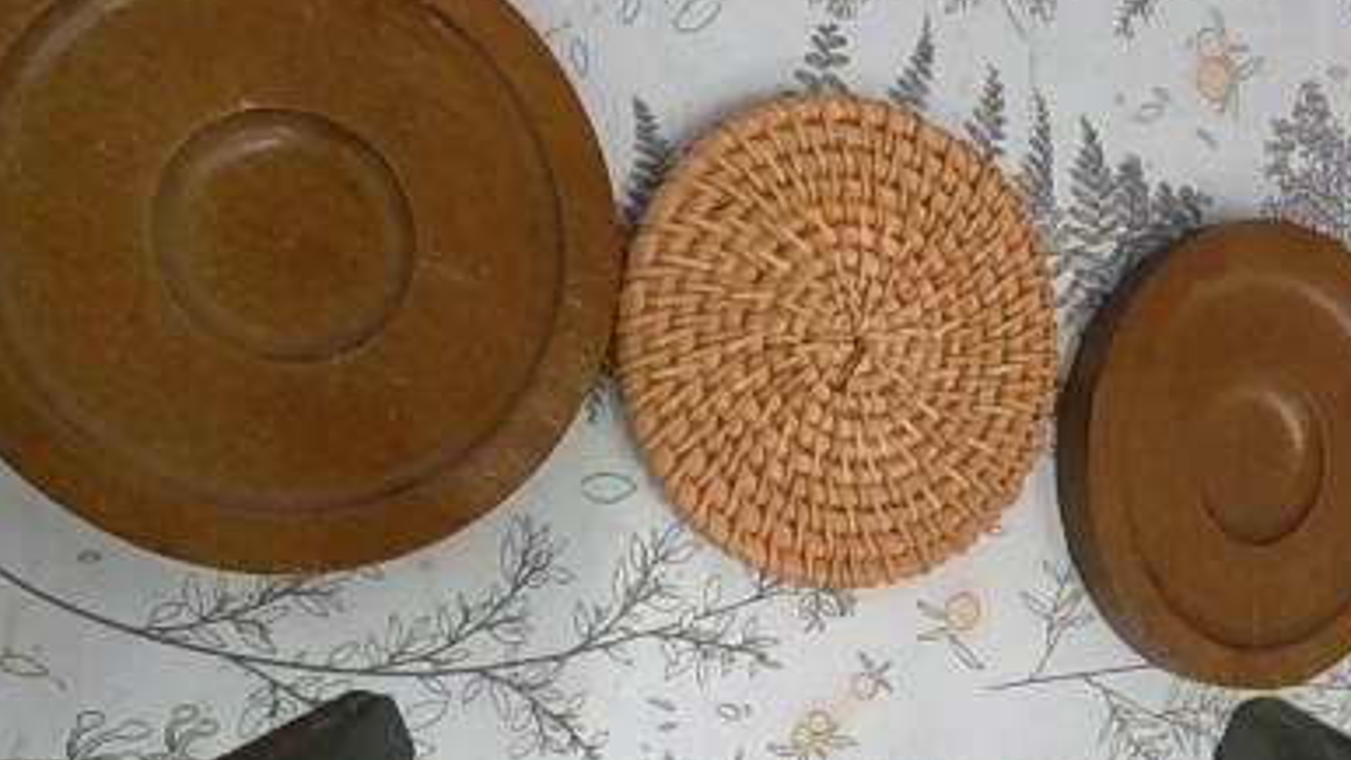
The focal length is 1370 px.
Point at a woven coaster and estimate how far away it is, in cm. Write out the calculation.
Position in the image: (838, 323)
Opposite edges: (838, 96), (838, 586)
Span in the image = 586 - 96 = 490 px
Physical span: about 9.6 cm
Depth = focal length * physical span / span in the image = 1370 * 9.6 / 490 = 26.8 cm
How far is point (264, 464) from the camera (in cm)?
21.8
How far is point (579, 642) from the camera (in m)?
0.254
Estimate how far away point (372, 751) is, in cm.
14.1
